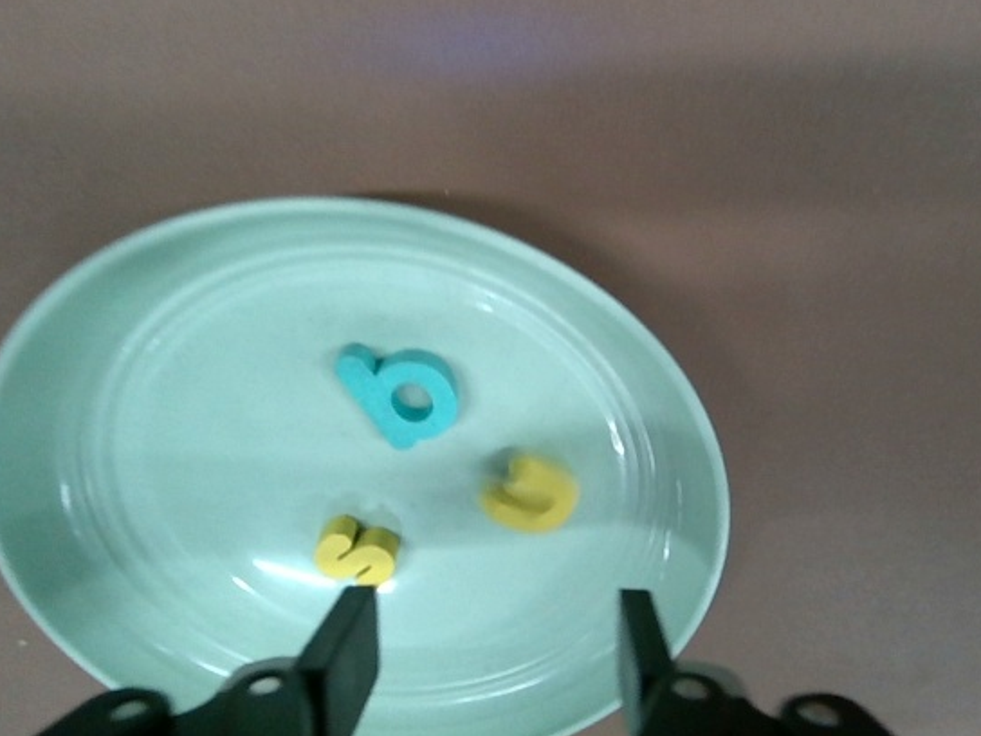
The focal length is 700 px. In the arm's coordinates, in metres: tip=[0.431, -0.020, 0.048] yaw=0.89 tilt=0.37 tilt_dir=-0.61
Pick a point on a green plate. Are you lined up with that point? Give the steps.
Green plate: at (183, 298)
Spot straight below the gripper: (503, 501)
Error right in the image ≈ -0.076 m
Error up in the image ≈ 0.067 m
Image right, in the arm's axes = (cos(yaw), sin(yaw)) = (cos(0.89), sin(0.89)) = (0.629, 0.777)
Image up, in the arm's axes = (-sin(yaw), cos(yaw)) = (-0.777, 0.629)
Move = error right × image right + error up × image up = -0.076 × (0.629, 0.777) + 0.067 × (-0.777, 0.629) = (-0.100, -0.017) m
Target = tip + move = (0.431, -0.020) + (-0.100, -0.017) = (0.331, -0.037) m
Distance to move = √((-0.100)² + (-0.017)²) = 0.101 m
Lined up (within 0.02 m)? 0.101 ≥ 0.02, so no
